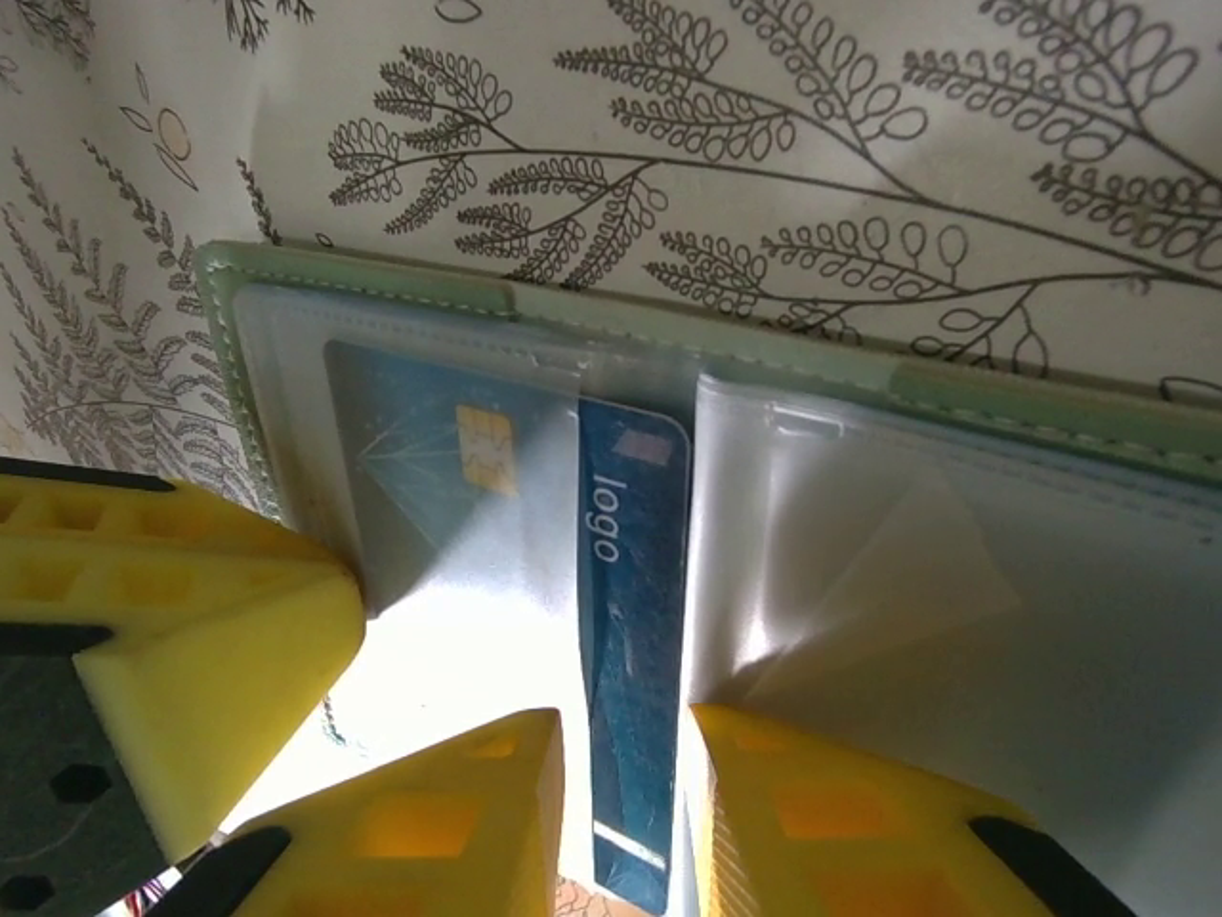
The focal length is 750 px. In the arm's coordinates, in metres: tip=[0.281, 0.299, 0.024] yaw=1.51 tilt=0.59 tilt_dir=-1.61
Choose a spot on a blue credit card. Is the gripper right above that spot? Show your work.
Blue credit card: pixel (634, 449)
Spot straight below the gripper: (651, 711)
Gap right in the picture ≈ -0.001 m
Gap up in the picture ≈ 0.038 m
Picture right, in the arm's axes = (cos(yaw), sin(yaw)) = (cos(1.51), sin(1.51)) = (0.061, 0.998)
Picture up, in the arm's axes = (-sin(yaw), cos(yaw)) = (-0.998, 0.061)
Move = gap right * picture right + gap up * picture up = -0.001 * (0.061, 0.998) + 0.038 * (-0.998, 0.061) = (-0.038, 0.001) m
Target = tip + move = (0.281, 0.299) + (-0.038, 0.001) = (0.243, 0.300) m
Length of the move = sqrt((-0.038)^2 + 0.001^2) = 0.038 m
Lined up (within 0.02 m)? 0.038 >= 0.02, so no
